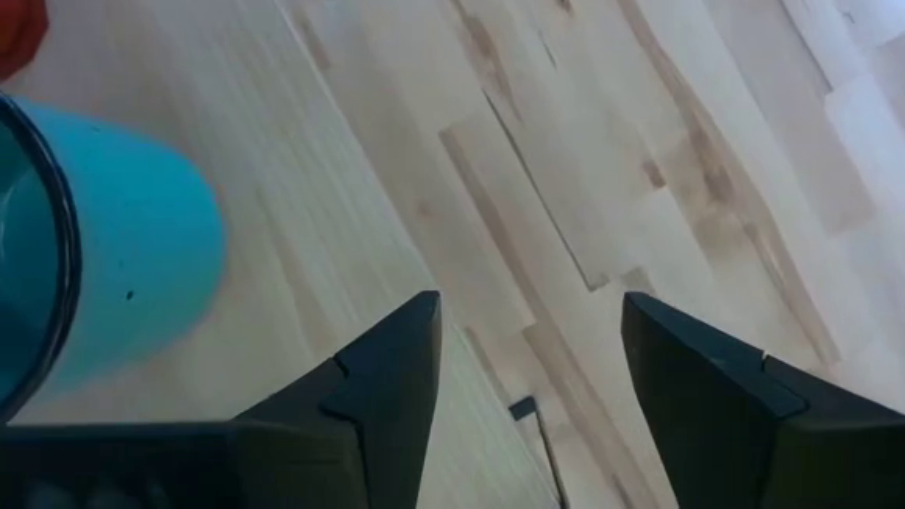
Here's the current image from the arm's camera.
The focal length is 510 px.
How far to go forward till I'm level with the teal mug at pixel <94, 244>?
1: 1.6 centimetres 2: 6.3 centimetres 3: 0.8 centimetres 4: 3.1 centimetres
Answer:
4
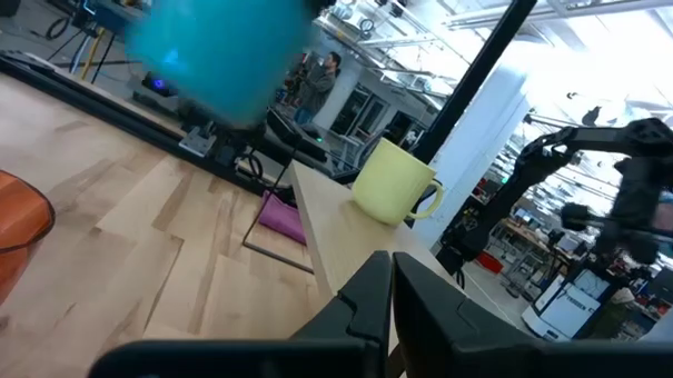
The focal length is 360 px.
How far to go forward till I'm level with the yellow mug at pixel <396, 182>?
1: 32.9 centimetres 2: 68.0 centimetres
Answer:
1
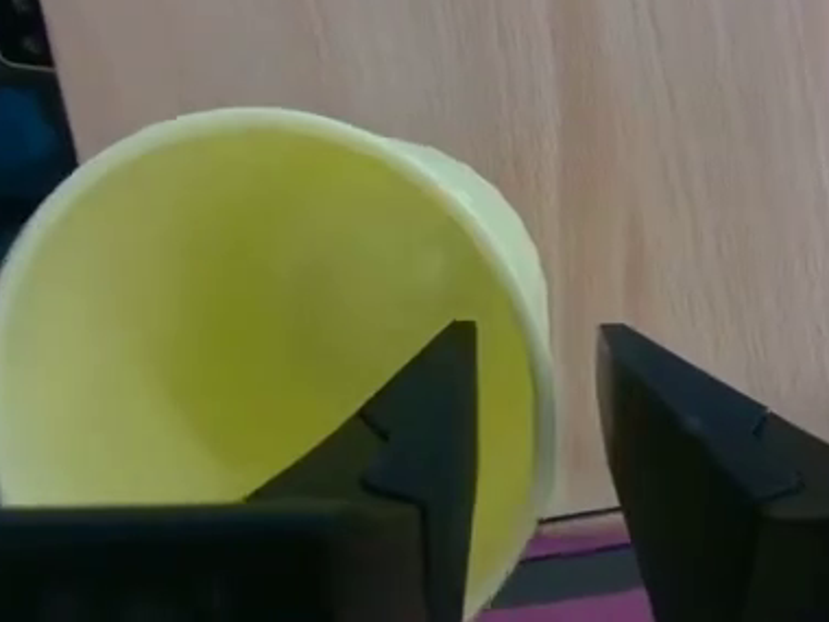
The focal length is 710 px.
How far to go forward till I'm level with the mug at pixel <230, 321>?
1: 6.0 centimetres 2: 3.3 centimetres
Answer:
2
